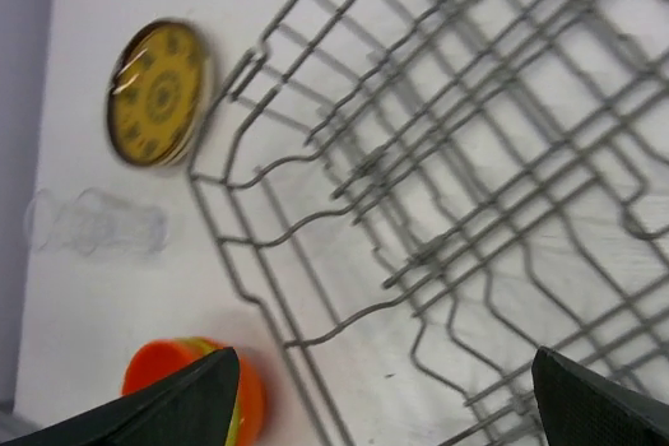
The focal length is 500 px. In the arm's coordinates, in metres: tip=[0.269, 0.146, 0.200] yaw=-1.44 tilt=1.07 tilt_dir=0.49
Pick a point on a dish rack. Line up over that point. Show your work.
Dish rack: at (456, 172)
Where the gripper would land: (550, 337)
Gap right in the image ≈ -0.057 m
Gap up in the image ≈ 0.110 m
Image right, in the arm's axes = (cos(yaw), sin(yaw)) = (cos(-1.44), sin(-1.44)) = (0.130, -0.991)
Image up, in the arm's axes = (-sin(yaw), cos(yaw)) = (0.991, 0.130)
Move = gap right × image right + gap up × image up = -0.057 × (0.130, -0.991) + 0.110 × (0.991, 0.130) = (0.102, 0.071) m
New position = tip + move = (0.269, 0.146) + (0.102, 0.071) = (0.371, 0.217) m
Length of the move = √(0.102² + 0.071²) = 0.124 m
Lined up to begin with (within 0.02 m)? 0.124 ≥ 0.02, so no
